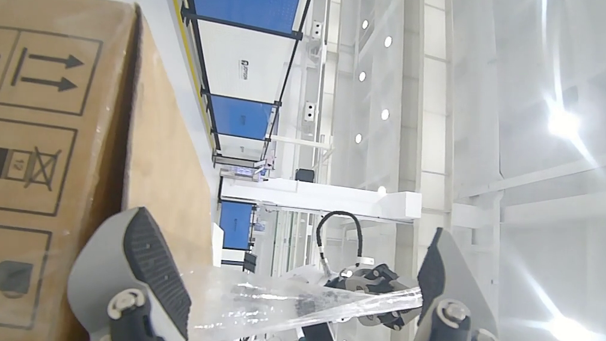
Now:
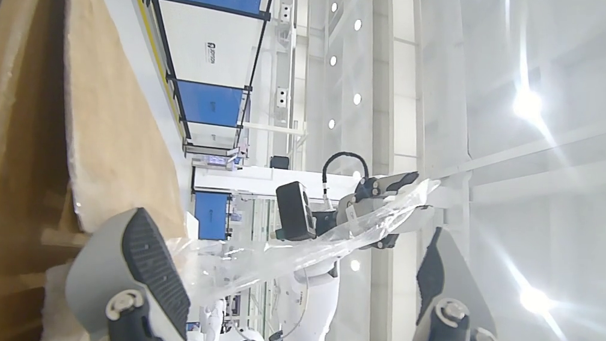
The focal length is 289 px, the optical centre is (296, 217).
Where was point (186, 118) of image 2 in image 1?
[217, 130]
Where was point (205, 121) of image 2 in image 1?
[235, 134]
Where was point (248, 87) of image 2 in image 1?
[278, 102]
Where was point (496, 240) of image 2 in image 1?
[528, 264]
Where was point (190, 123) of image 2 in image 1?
[221, 135]
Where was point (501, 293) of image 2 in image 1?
[532, 320]
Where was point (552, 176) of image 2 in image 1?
[588, 200]
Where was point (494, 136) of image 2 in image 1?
[528, 155]
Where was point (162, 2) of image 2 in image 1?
[200, 21]
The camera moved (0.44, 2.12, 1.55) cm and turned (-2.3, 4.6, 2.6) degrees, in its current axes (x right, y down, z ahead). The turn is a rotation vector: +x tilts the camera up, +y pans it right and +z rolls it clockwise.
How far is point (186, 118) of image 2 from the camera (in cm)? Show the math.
Match in image 1: (217, 130)
Lens distortion: small
Corrected for the turn = (217, 130) rotated by (2.3, -4.6, -2.6) degrees = (186, 119)
Disparity in y = 119 - 118 = 1 px, too small to triangulate
Depth ≈ 481.3 cm
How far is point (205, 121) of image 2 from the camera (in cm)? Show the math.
Match in image 1: (235, 134)
Lens distortion: small
Corrected for the turn = (235, 134) rotated by (2.3, -4.6, -2.6) degrees = (205, 123)
Disparity in y = 123 - 121 = 2 px, too small to triangulate
Depth ≈ 500.0 cm
